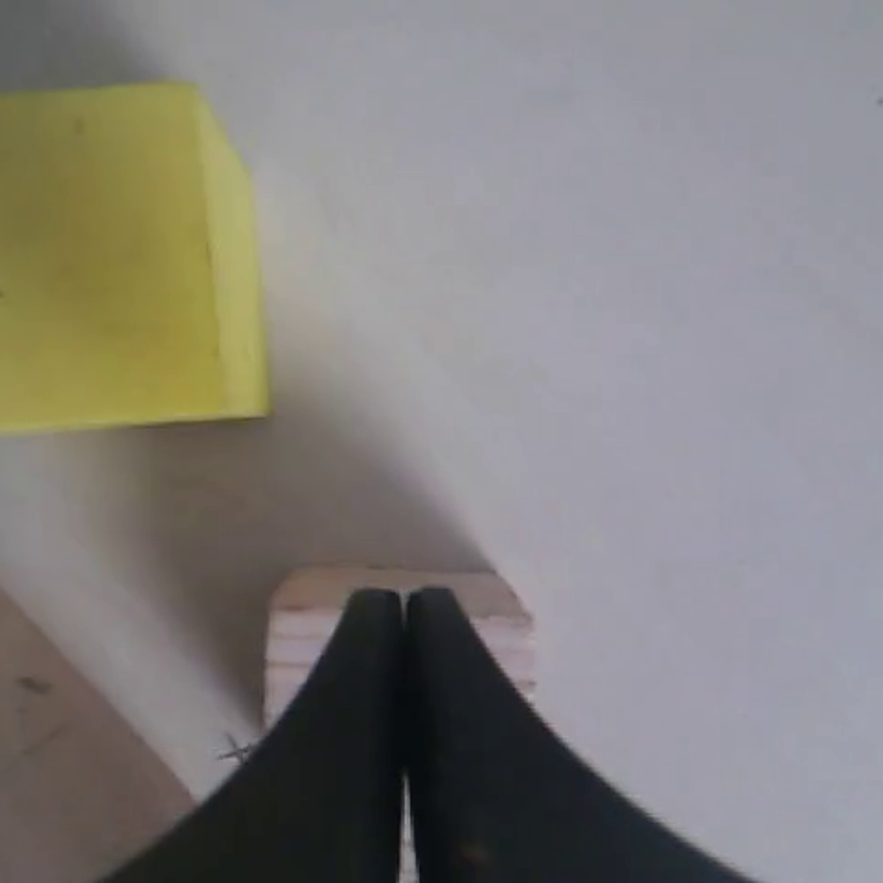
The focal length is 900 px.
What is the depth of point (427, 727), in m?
0.089
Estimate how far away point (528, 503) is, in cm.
22.3
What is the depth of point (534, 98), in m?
0.229
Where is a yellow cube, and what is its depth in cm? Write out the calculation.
Location: (61, 238)
Endpoints: (52, 93), (76, 426)
Apparent size = √((76 − 52)² + (426 − 93)²) = 334 px
Real size ≈ 6.0 cm
Depth = focal length × real size / apparent size = 900 × 6.0 / 334 = 16.2 cm
